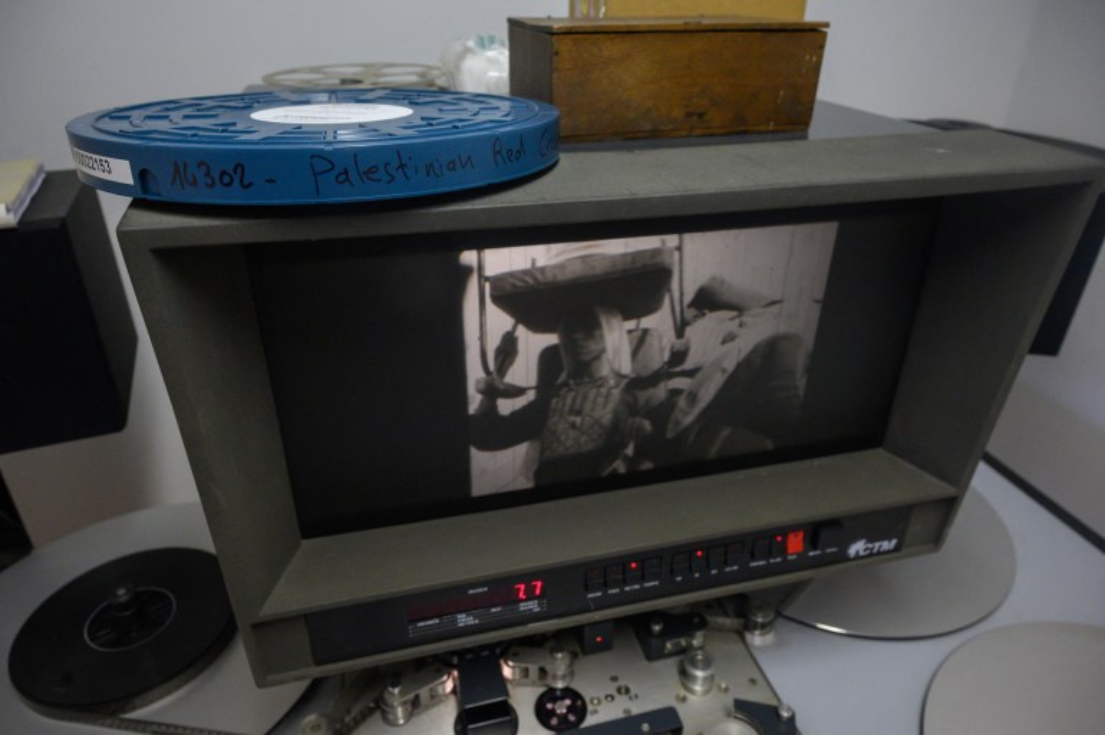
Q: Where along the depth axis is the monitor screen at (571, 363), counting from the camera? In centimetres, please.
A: 63.1 centimetres
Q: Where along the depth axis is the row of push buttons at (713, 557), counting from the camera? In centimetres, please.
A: 66.9 centimetres
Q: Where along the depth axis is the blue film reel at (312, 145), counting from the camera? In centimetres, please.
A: 44.8 centimetres
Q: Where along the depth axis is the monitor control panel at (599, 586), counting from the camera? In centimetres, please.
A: 65.2 centimetres
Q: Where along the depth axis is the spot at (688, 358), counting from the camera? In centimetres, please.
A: 65.6 centimetres
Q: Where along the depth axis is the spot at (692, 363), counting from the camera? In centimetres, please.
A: 65.9 centimetres
